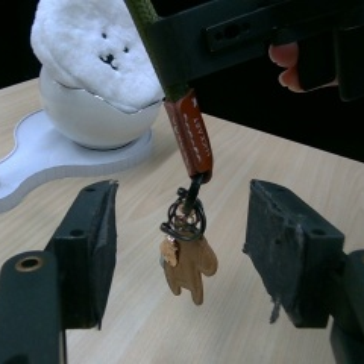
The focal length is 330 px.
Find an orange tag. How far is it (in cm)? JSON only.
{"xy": [190, 137], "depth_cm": 13.5}
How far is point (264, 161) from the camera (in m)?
0.415
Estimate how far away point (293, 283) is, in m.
0.076
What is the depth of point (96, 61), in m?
0.313
